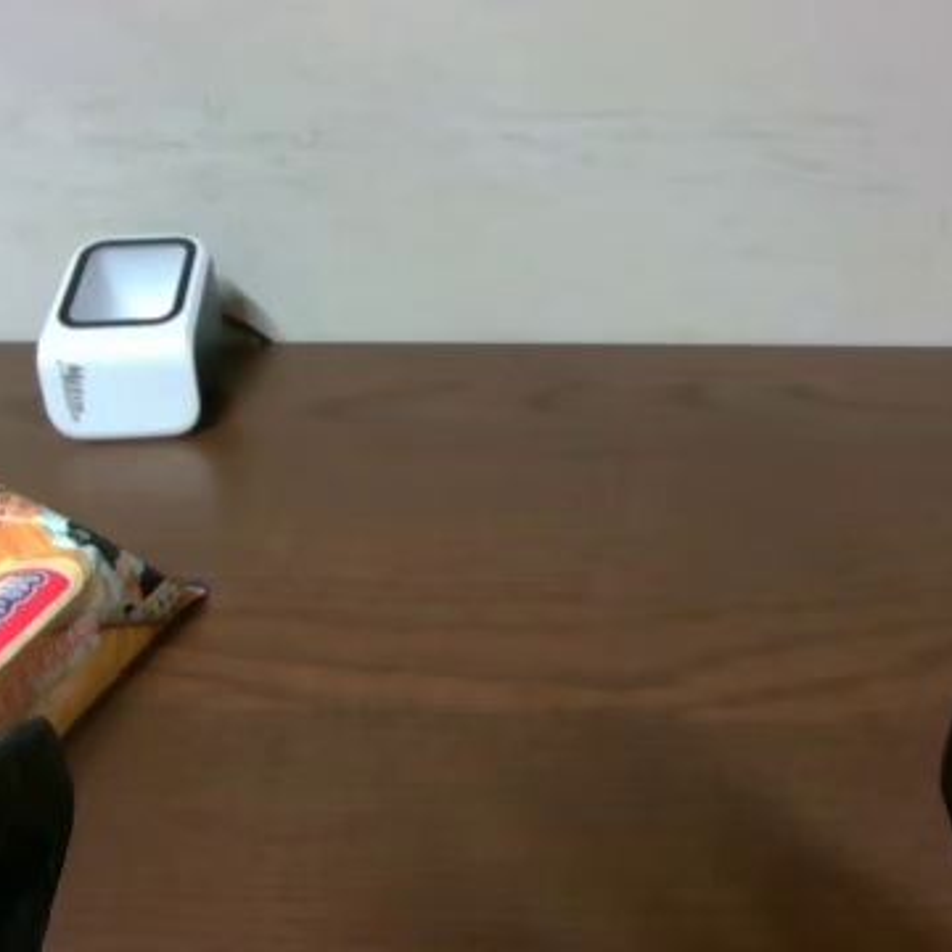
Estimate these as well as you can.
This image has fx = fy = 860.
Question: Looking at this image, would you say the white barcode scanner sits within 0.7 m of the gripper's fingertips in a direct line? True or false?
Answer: true

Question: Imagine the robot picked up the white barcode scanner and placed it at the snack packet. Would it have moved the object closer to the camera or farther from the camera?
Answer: closer

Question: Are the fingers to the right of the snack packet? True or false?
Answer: true

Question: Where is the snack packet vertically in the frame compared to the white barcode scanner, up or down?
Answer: down

